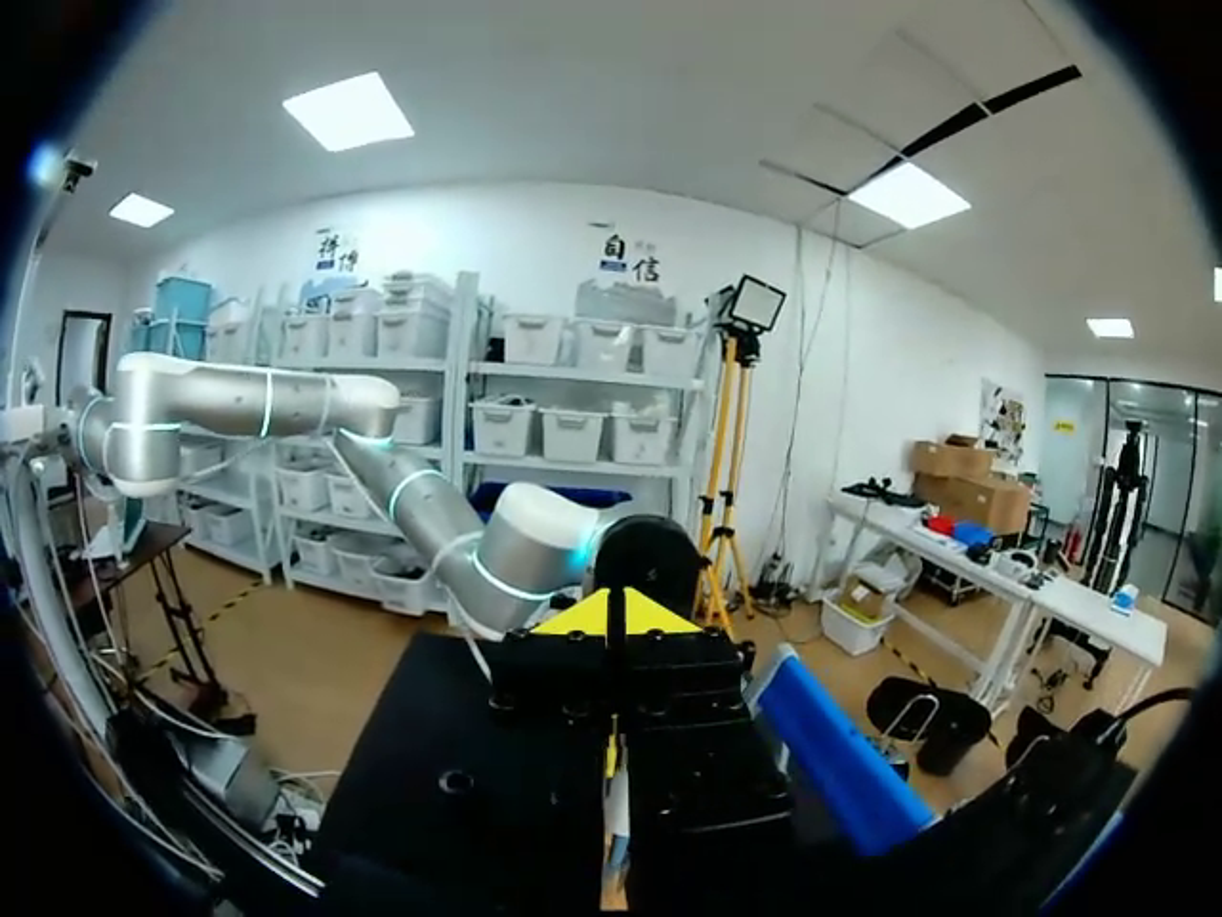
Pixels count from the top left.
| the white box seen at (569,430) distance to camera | 6 ft. |
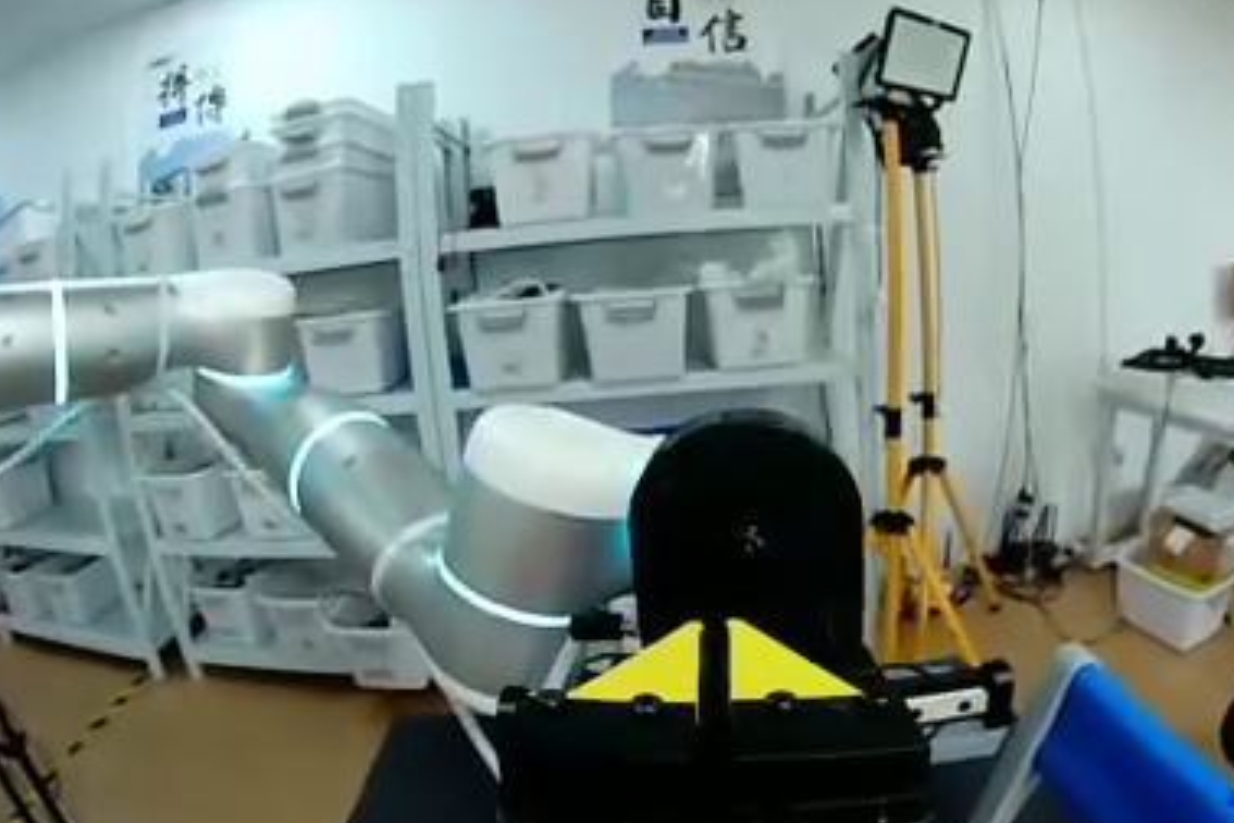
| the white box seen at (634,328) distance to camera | 6 ft. |
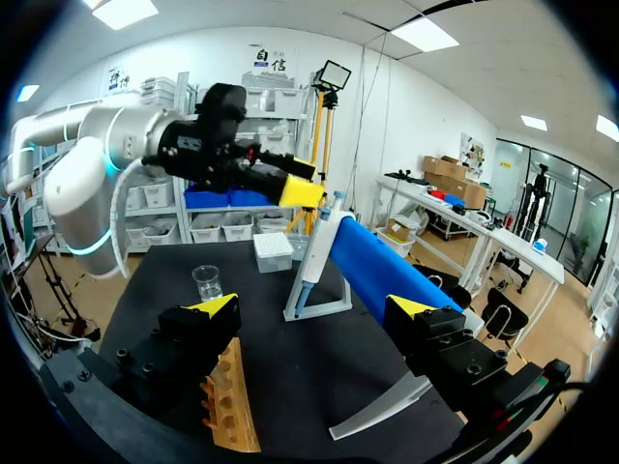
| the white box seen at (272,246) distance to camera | 2 ft. |
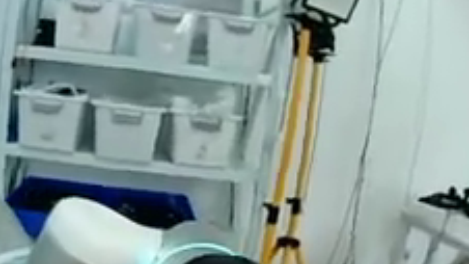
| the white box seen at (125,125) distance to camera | 6 ft. |
